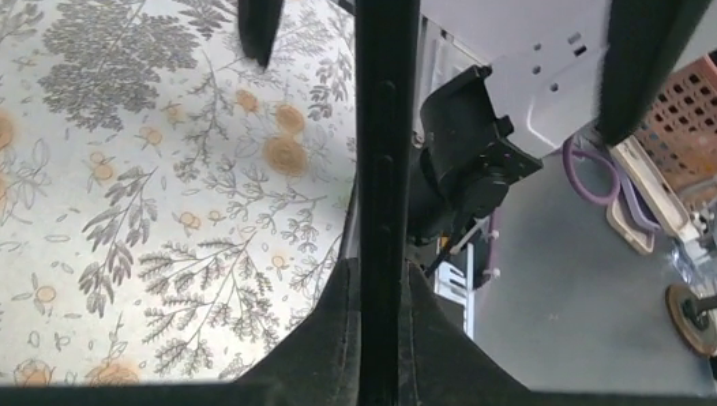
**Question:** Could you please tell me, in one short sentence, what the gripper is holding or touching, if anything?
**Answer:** The gripper doesn't appear to be holding anything, though a dark bar in the foreground blocks part of the view.

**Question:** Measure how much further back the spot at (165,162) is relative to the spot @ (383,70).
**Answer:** 34.3 cm.

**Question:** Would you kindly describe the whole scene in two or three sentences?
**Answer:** The camera looks at a tilted angle past dark parts in the foreground, including a vertical bar down the middle. On the left is a pale surface printed with grey leafy sprigs and orange-tan round shapes. On the right, a black device-like object sits by a white panel above a grey surface, with a purple looped item and a pinkish basket with holes farther to the right.

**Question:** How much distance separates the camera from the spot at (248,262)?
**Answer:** 41.3 cm.

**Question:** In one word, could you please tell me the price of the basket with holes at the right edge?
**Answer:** Unknown

